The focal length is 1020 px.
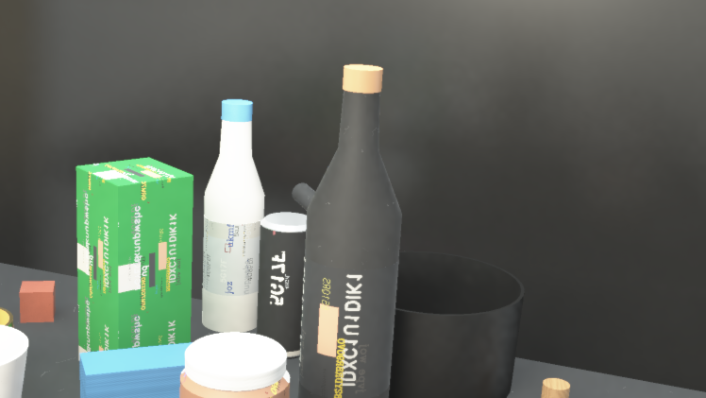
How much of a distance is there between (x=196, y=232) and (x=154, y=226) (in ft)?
1.671

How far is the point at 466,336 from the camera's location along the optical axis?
2.828ft

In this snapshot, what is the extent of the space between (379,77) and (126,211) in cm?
24.7

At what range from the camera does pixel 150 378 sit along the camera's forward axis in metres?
0.819

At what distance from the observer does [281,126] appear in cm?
130.5

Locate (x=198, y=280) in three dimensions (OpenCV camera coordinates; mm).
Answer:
(-213, 112, 1398)

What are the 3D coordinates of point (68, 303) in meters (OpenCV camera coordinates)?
(-0.303, 0.111, 1.078)

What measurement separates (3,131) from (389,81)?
1.901 feet

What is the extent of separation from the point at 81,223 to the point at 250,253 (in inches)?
7.16

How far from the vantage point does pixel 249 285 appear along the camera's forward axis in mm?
1023

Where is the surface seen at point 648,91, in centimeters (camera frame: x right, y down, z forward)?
(33.5, -12.2, 115.3)

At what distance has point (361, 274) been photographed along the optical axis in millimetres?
785

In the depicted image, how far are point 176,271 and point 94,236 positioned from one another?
0.078m

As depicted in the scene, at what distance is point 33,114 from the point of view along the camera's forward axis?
1.420 meters

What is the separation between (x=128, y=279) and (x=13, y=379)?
0.157 m

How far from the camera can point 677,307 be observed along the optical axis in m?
1.201

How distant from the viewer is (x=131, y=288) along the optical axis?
874 mm

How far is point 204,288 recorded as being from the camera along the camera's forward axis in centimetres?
103.3
